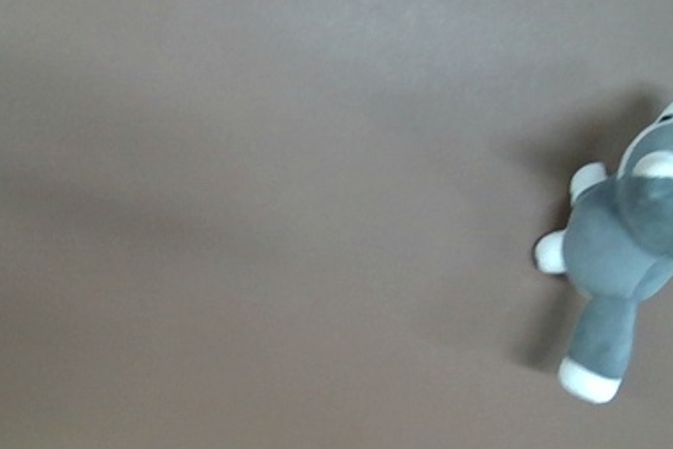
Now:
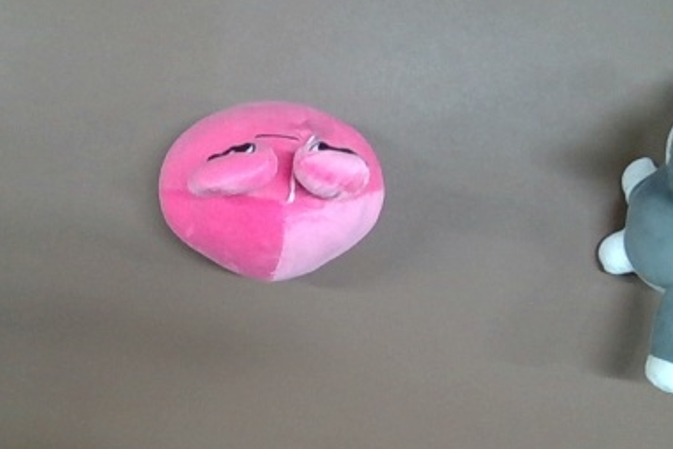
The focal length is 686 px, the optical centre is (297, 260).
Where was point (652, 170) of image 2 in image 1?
[603, 178]
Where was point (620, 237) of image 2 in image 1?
[559, 239]
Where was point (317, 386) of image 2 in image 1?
[240, 341]
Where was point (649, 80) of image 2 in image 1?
[617, 85]
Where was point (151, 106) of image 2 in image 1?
[100, 30]
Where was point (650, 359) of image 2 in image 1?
[566, 361]
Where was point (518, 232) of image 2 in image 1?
[462, 217]
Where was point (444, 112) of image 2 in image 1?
[409, 85]
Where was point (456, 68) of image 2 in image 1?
[429, 40]
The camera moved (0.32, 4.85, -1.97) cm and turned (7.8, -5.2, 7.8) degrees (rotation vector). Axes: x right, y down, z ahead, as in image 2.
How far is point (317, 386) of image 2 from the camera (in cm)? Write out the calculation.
Same point in image 1: (240, 341)
Lens distortion: small
Corrected for the turn = (240, 341) rotated by (-7.8, 5.2, -7.8) degrees = (320, 440)
Disparity in y = 440 - 386 = 54 px
Pixels from centre = 440 - 260 = 180 px
Depth = (focal length * move down - pixels from centre * move ahead) / disparity = (686 * 4.85 - 180 * (-1.97)) / 54 = (3327.1 - (-354.6)) / 54 = 3681.7 / 54 = 68.2 cm
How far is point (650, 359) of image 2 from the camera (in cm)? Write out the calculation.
Same point in image 1: (566, 361)
Lens distortion: small
Corrected for the turn = (566, 361) rotated by (-7.8, 5.2, -7.8) degrees = (668, 420)
Disparity in y = 420 - 359 = 61 px
Pixels from centre = 420 - 260 = 160 px
Depth = (focal length * move down - pixels from centre * move ahead) / disparity = (686 * 4.85 - 160 * (-1.97)) / 61 = (3327.1 - (-315.2)) / 61 = 3642.3 / 61 = 59.7 cm
